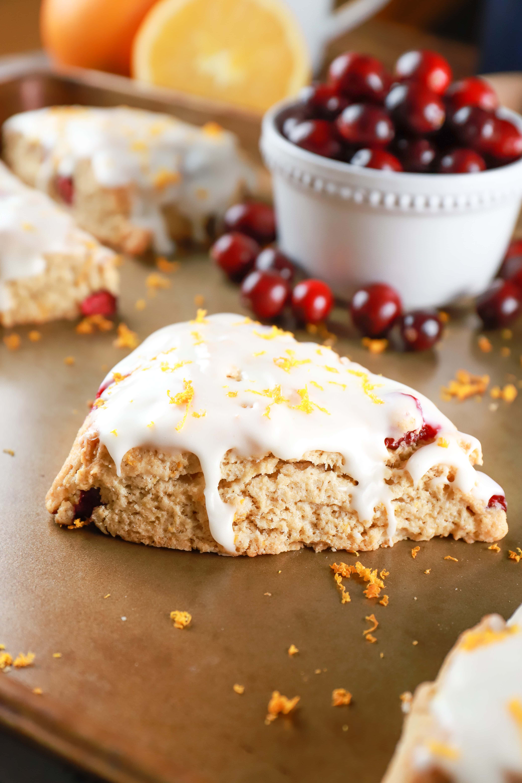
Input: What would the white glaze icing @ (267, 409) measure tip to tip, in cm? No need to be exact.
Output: The span of the white glaze icing @ (267, 409) along its longest direction is 9 centimeters.
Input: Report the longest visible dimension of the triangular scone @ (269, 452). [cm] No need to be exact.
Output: The longest measurement of the triangular scone @ (269, 452) is around 10 centimeters.
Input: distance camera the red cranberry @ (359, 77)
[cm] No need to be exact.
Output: The camera is separated from the red cranberry @ (359, 77) by 36 centimeters.
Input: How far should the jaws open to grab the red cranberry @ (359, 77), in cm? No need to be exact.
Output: The breadth of the red cranberry @ (359, 77) is about 2 centimeters.
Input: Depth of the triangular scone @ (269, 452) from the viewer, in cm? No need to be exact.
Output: The photo places the triangular scone @ (269, 452) at a depth of 27 centimeters.
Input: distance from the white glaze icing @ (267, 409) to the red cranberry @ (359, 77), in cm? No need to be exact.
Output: The direct distance between the white glaze icing @ (267, 409) and the red cranberry @ (359, 77) works out to 13 centimeters.
